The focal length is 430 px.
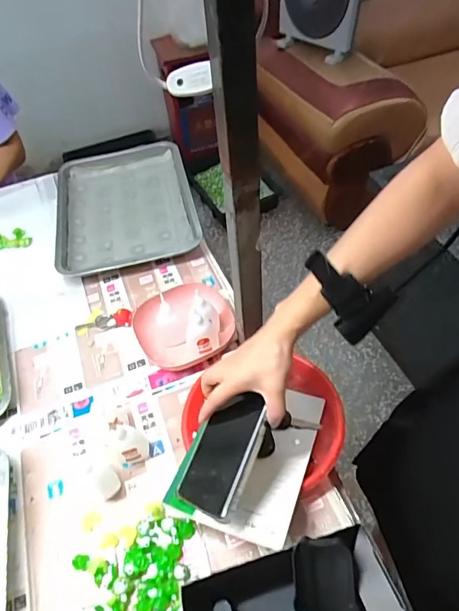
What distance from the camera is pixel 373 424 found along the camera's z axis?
54.11 inches

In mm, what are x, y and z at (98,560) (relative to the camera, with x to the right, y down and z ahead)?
(-147, 285, 481)

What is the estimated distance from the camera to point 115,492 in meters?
0.533

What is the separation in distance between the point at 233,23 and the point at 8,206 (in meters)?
0.775

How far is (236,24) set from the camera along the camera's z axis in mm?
319

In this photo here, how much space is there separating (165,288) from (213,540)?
0.403 m

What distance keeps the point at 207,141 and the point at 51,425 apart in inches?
74.55

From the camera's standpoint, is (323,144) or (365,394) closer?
(365,394)

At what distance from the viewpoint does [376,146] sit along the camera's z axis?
5.345 feet

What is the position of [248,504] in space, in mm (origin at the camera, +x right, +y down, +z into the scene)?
(20, 217, 468)

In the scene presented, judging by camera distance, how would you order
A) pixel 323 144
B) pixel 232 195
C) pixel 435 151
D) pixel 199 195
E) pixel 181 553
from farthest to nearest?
pixel 199 195, pixel 323 144, pixel 181 553, pixel 232 195, pixel 435 151

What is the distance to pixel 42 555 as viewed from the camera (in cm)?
49.5

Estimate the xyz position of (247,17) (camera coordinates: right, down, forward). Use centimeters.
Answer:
(1.3, -21.5, 32.0)

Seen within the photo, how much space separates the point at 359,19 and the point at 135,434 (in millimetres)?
1889

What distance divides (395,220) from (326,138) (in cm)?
133.5

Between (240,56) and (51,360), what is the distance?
0.517m

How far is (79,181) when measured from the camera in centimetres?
94.6

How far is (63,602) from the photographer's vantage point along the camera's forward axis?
46.0 cm

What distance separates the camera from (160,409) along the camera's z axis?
598 millimetres

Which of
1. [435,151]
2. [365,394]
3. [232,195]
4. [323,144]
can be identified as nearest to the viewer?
[435,151]

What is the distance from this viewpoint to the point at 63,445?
1.894 feet

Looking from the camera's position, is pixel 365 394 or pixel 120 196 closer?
pixel 120 196
